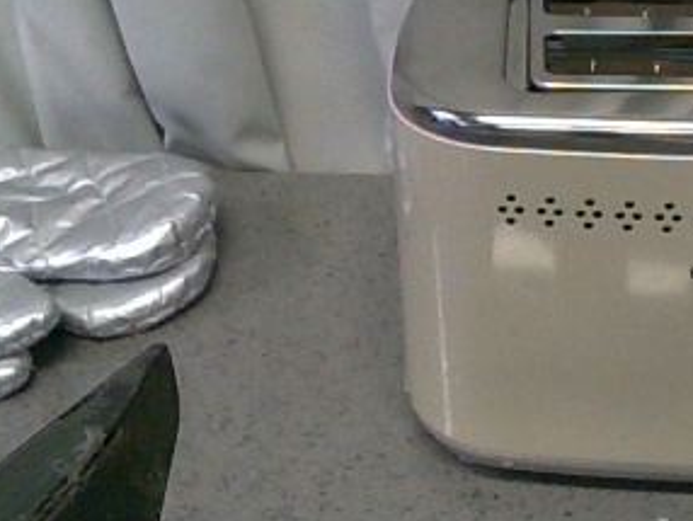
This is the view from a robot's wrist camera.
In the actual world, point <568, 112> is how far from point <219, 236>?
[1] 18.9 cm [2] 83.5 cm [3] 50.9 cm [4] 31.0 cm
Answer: 4
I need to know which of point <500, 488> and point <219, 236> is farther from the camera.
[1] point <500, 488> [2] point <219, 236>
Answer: 2
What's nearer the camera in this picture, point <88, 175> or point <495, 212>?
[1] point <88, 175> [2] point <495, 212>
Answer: 2
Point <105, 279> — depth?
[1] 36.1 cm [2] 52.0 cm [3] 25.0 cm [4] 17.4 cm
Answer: 2
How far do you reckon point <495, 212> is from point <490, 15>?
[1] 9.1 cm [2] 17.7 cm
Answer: 1
